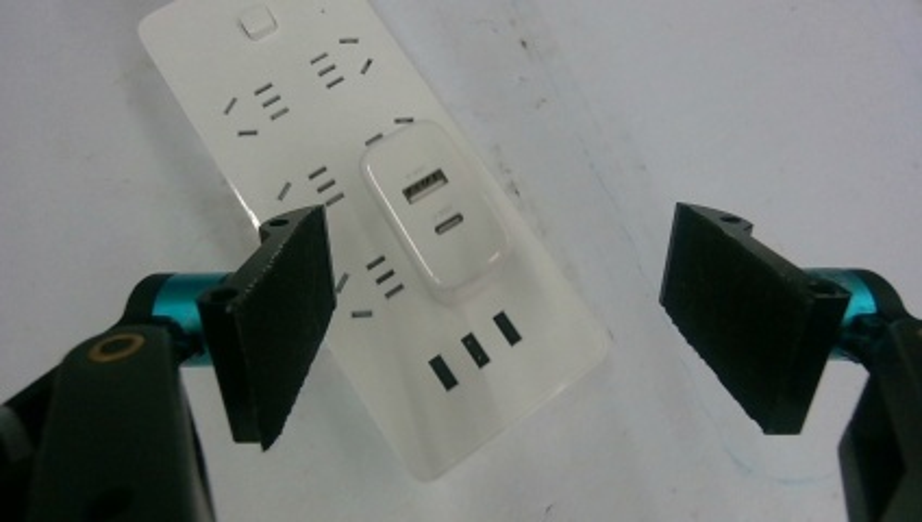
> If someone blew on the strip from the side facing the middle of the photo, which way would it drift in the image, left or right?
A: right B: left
B: left
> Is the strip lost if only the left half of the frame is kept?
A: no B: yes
A: no
